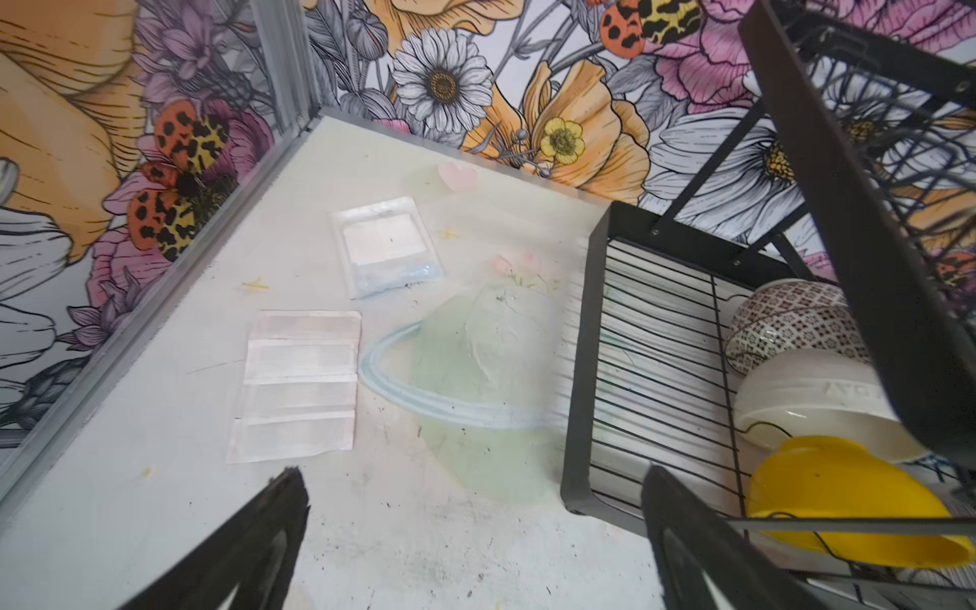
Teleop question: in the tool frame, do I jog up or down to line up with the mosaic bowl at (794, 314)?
To aim directly at the mosaic bowl at (794, 314), the end effector must shift, in its own frame, down.
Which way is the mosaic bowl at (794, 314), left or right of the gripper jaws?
Looks like right.
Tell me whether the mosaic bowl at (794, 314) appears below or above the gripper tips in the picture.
The mosaic bowl at (794, 314) appears above the gripper tips in the picture.
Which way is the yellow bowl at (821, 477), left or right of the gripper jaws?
Looks like right.
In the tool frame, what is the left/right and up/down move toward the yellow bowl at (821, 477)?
Move the gripper 24.1 cm right and 12.4 cm down.
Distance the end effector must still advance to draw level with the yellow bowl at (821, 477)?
9.4 cm ahead.
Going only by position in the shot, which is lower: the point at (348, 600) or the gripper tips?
In the shot, the point at (348, 600) appears lower than the gripper tips.
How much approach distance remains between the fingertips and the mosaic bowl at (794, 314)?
Around 19.3 cm forward.
